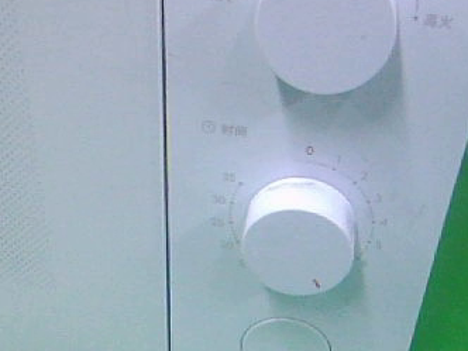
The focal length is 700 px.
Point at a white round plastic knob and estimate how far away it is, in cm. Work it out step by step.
Position in the image: (326, 13)
Endpoints: (257, 14), (395, 14)
Span in pixels = 395 - 257 = 138 px
Real span ≈ 3.5 cm
Distance from the camera = focal length × real span / span in pixels = 700 × 3.5 / 138 = 17.8 cm
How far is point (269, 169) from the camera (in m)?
0.222
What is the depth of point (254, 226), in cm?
21.7
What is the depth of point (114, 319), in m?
0.269
